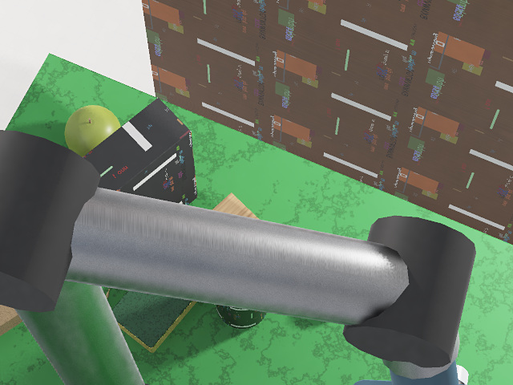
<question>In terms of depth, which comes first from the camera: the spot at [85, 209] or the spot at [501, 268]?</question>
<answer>the spot at [85, 209]</answer>
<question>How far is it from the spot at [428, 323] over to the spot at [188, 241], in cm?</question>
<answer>approximately 21.2 cm</answer>
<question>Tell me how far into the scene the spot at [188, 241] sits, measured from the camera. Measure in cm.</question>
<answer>approximately 94.1 cm</answer>
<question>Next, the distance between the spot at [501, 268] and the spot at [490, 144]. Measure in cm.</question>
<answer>approximately 41.6 cm</answer>
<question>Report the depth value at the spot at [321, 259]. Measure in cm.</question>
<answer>approximately 100.0 cm</answer>
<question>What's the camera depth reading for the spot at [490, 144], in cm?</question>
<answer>approximately 206.6 cm</answer>
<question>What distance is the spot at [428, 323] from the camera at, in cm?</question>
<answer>approximately 103.1 cm</answer>
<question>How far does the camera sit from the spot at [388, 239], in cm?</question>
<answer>approximately 106.2 cm</answer>
